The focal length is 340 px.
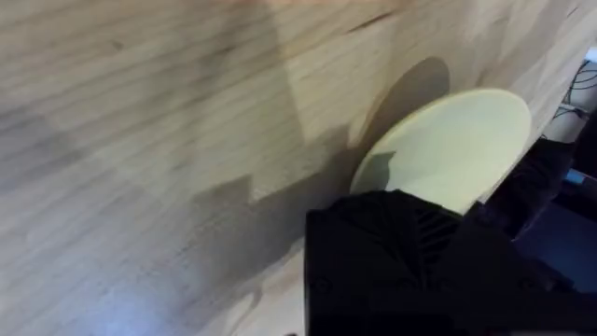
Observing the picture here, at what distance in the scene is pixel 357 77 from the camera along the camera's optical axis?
0.485ft

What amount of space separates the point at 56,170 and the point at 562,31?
523 millimetres

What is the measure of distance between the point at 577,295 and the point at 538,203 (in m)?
1.242

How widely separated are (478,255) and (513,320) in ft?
0.142

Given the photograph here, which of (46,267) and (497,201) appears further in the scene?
(497,201)

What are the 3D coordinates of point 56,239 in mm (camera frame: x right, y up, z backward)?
(-61, -17, -87)

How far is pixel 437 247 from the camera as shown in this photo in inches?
5.81

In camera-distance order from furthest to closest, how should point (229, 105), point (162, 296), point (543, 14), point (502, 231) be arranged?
1. point (543, 14)
2. point (502, 231)
3. point (162, 296)
4. point (229, 105)

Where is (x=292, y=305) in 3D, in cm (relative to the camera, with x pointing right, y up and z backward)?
(-0.2, -8.5, -21.7)

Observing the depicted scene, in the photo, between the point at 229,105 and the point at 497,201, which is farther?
the point at 497,201

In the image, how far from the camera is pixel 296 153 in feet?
0.467

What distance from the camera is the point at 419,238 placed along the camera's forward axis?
155 mm

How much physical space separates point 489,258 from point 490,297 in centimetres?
3.7

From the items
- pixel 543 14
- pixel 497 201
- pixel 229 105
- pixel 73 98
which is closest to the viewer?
pixel 73 98

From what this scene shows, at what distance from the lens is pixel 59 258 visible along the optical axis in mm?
90

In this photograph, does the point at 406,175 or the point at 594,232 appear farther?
the point at 594,232

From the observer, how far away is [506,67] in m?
0.307

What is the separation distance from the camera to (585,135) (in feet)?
6.306

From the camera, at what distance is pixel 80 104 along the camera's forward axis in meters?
0.076

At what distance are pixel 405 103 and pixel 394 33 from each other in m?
0.051

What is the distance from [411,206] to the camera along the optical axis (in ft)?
0.569

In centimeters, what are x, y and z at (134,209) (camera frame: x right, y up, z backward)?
(-4.7, -1.1, -9.9)

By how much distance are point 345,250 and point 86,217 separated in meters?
0.095
